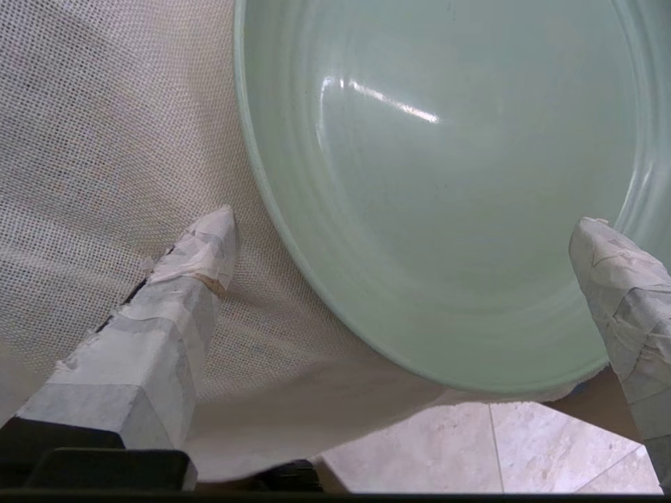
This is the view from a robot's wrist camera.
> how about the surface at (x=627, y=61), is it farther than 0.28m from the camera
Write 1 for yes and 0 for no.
0
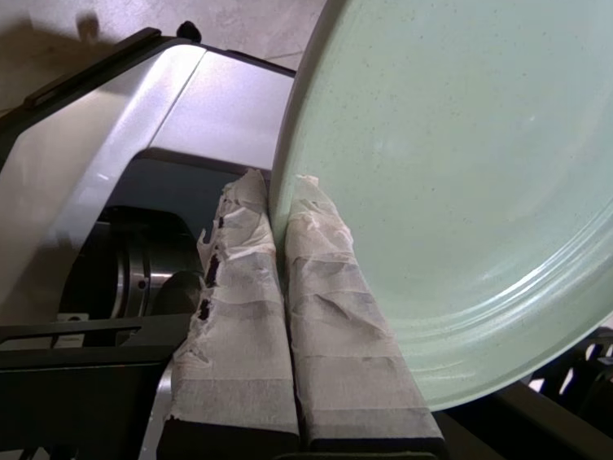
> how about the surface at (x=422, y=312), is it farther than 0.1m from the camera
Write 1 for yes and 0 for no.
1
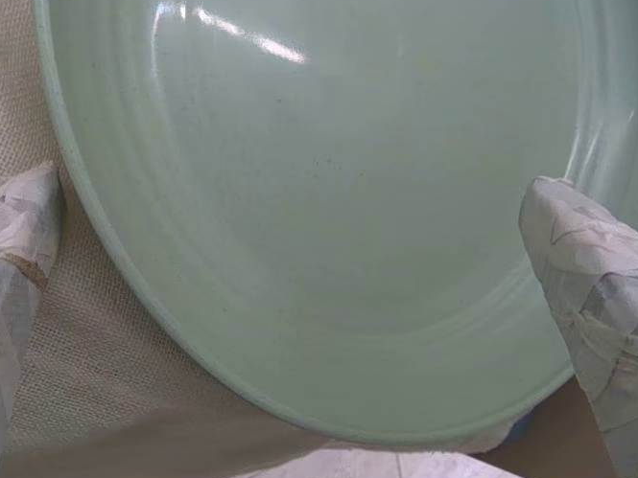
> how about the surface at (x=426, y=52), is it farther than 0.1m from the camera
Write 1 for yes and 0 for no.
1
